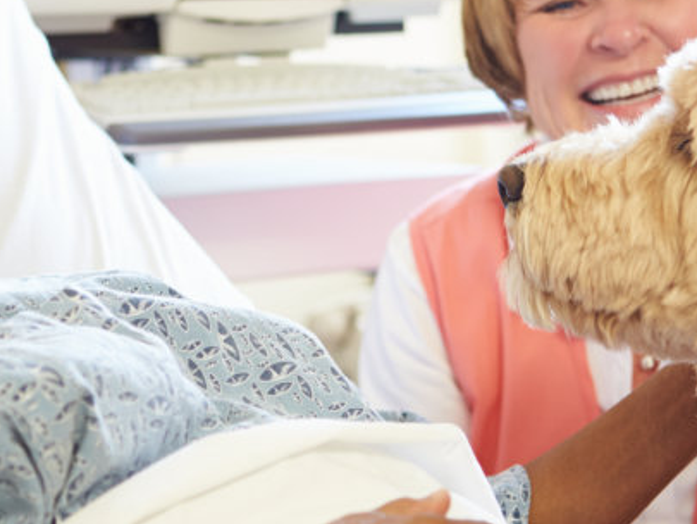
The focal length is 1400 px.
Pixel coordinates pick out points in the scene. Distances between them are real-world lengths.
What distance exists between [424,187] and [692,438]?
149cm

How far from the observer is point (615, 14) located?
6.69ft

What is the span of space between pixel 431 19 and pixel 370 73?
1.95 m

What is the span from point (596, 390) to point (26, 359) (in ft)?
3.50

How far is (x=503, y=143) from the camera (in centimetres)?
484

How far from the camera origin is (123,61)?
3.53 m

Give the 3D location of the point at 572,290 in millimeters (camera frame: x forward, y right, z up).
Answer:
(1563, 251, -32)

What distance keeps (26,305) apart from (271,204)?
1.45m

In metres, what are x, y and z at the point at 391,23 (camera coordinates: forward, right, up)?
(3.26, 0.10, 0.56)

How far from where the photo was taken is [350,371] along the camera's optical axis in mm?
3705

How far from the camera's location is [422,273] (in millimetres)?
2164

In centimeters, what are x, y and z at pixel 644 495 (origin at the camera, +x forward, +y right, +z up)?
(167, 35, -28)

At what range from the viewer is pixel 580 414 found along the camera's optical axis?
2.04 meters

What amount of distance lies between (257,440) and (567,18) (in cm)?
104

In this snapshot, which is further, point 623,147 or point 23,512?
point 623,147

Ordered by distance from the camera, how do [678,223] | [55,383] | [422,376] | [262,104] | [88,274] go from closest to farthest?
[55,383] → [678,223] → [88,274] → [422,376] → [262,104]

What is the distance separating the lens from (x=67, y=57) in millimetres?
3226

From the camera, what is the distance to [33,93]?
2404 mm

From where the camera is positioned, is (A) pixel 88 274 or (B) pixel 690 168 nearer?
(B) pixel 690 168

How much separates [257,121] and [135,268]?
580 millimetres

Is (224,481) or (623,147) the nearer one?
(224,481)

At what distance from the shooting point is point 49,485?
1183 millimetres

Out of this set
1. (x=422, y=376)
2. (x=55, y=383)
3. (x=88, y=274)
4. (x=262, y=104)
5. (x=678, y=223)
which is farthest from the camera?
(x=262, y=104)
